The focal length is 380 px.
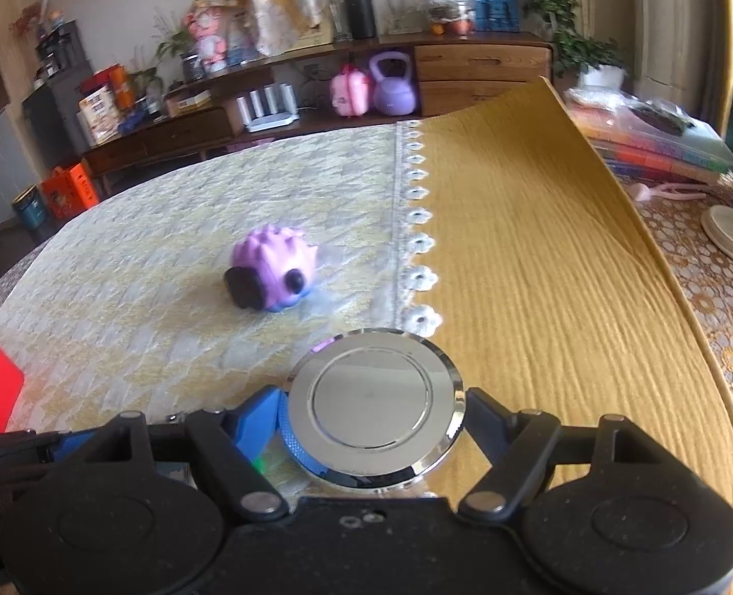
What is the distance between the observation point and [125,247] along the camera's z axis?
0.343 meters

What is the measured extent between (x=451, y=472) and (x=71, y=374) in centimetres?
27.2

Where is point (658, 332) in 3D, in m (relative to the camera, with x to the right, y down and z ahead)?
(0.167, 0.019, 0.171)

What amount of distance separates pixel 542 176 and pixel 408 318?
199mm

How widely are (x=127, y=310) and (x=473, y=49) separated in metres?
1.376

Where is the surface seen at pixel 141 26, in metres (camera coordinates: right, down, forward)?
(-1.266, -1.521, 1.448)

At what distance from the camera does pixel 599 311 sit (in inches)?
7.49

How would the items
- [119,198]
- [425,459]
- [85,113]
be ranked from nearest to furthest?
[425,459] → [119,198] → [85,113]

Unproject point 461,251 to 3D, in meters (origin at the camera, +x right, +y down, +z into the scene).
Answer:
(0.062, -0.031, 0.246)

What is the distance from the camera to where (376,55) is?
1.292m

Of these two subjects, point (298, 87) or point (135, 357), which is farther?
point (298, 87)

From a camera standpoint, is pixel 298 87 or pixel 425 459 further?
pixel 298 87

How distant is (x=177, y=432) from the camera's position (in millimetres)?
84

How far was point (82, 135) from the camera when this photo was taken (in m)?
1.703

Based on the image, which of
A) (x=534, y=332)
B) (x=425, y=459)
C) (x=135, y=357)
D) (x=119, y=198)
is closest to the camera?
(x=425, y=459)

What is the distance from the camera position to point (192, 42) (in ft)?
4.750

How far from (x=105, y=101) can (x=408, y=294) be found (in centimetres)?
241.5

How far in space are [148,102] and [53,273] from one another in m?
1.955

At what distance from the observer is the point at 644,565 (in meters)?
0.033

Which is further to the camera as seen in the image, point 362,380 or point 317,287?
point 317,287

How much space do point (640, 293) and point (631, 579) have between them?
0.702ft

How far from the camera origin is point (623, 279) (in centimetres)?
20.3

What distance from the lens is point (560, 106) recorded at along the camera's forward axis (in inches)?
12.03
